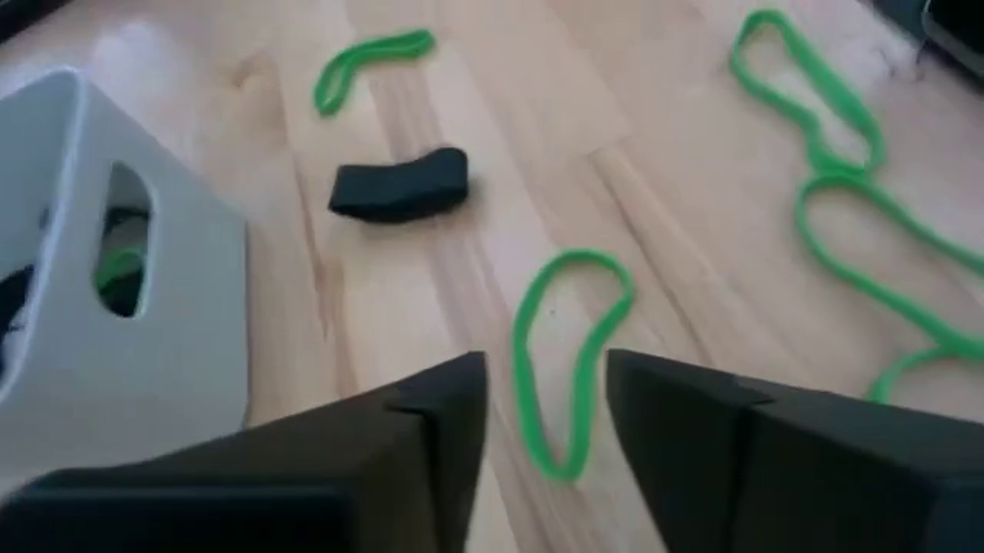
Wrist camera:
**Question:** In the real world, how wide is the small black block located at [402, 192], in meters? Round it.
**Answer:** approximately 0.02 meters

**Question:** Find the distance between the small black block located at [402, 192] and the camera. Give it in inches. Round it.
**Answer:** approximately 7 inches

